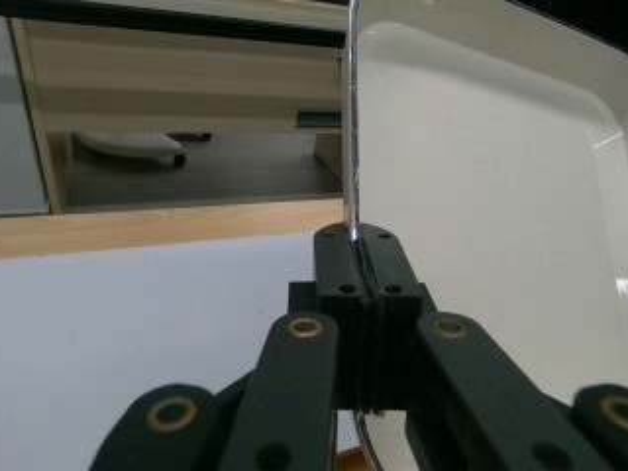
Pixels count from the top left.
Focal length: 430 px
1. Between the spot at pixel 385,379 and the plate at 521,214, what's the distance? In centimeters, please. A rough figure will do.
12
2. In this picture, how far from the camera is the spot at pixel 124,99? In centimeters, please. A rough figure will do.
123
3. how far away is the spot at pixel 154,187 from the camera in this shot
In centimeters, please. A rough figure will do.
164
4. Tell me the distance from the viewpoint to the plate at 521,214. In centimeters, please. A rough figure will do.
17
5. Tell me the distance from the viewpoint to the spot at pixel 385,379. In centimeters, please. A rough figure will do.
8
6. Range to the spot at pixel 468,53? In centimeters, please. A rough figure will do.
20
7. Now determine: the spot at pixel 405,50 or the spot at pixel 536,279, which is farther from the camera?
spot at pixel 405,50
8. Depth estimate for the spot at pixel 112,407, please. In centimeters, please. A rough figure will do.
23
